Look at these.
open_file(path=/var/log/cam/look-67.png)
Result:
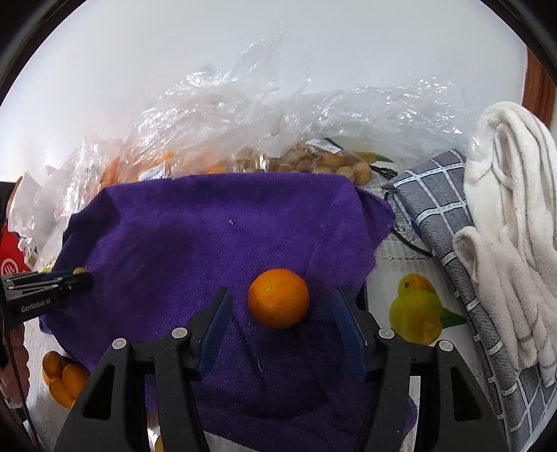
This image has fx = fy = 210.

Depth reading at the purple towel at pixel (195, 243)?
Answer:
19.2 centimetres
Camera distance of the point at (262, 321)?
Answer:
12.5 centimetres
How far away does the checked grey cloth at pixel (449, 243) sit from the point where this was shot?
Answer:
13.4 centimetres
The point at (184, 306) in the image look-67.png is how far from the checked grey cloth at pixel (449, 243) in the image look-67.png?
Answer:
21.7 centimetres
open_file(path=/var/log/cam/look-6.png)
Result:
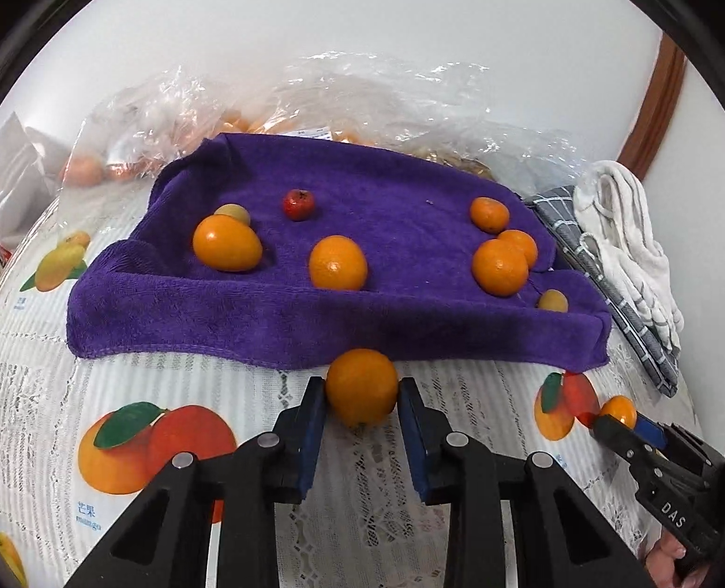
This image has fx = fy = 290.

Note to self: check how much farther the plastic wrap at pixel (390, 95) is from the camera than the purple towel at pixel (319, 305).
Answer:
16.8 centimetres
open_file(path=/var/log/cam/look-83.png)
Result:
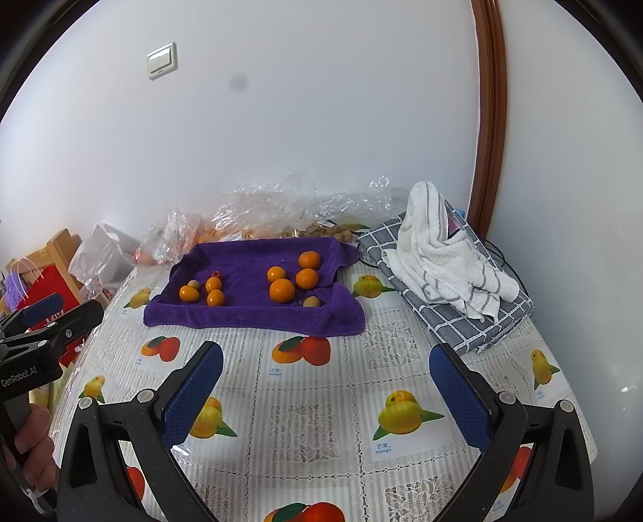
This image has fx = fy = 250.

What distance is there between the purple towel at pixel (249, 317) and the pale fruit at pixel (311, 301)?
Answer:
9.9 centimetres
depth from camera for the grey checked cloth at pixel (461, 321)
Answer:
32.5 centimetres
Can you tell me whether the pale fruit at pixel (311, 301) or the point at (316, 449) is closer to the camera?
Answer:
The point at (316, 449)
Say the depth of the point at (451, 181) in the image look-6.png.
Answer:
28.8 centimetres
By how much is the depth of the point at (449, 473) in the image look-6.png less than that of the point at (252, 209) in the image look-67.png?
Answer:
14.5 centimetres
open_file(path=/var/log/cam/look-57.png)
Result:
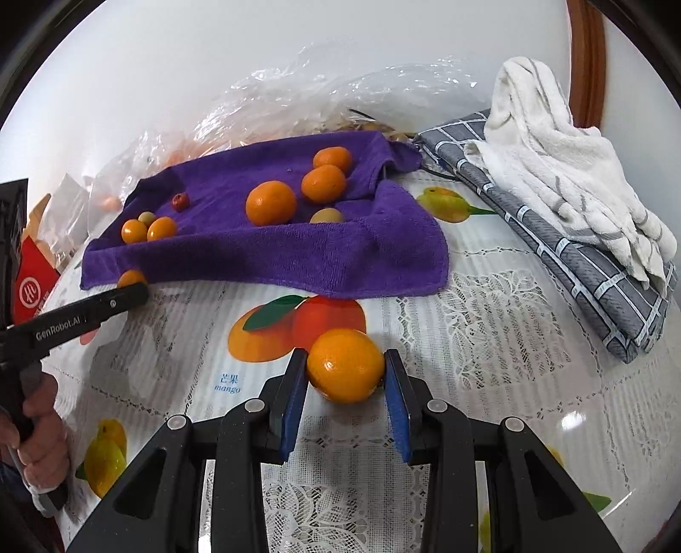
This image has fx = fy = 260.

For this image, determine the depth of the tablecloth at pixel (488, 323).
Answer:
13.5 centimetres
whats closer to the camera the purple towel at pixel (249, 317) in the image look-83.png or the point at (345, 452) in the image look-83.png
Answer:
The point at (345, 452) in the image look-83.png
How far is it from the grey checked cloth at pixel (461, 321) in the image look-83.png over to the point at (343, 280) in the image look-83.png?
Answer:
22.2 centimetres
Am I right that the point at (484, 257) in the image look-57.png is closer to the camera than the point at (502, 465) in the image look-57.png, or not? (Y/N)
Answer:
N
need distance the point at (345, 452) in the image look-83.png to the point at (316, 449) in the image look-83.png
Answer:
3.1 centimetres
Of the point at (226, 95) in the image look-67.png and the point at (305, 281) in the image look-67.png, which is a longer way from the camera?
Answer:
The point at (226, 95) in the image look-67.png
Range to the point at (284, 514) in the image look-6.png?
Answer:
8.5 centimetres
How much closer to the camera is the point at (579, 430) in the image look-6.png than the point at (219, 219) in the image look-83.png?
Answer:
40.2 centimetres
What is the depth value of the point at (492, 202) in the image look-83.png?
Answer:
53.6 centimetres
